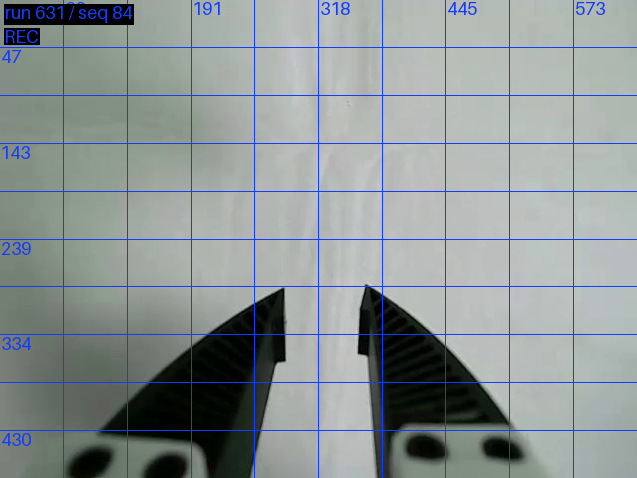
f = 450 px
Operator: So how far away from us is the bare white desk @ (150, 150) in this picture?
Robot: 20.0 cm
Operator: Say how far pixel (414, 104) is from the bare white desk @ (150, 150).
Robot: 11.6 cm
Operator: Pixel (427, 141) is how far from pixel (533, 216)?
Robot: 5.8 cm
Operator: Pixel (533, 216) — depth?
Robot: 19.8 cm
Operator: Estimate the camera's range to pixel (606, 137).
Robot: 18.7 cm
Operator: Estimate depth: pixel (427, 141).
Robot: 19.1 cm
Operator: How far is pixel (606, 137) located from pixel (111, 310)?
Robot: 23.7 cm
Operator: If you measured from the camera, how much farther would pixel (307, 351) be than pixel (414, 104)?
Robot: 3.4 cm
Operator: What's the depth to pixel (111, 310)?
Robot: 22.1 cm
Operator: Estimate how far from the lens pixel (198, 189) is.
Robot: 20.3 cm
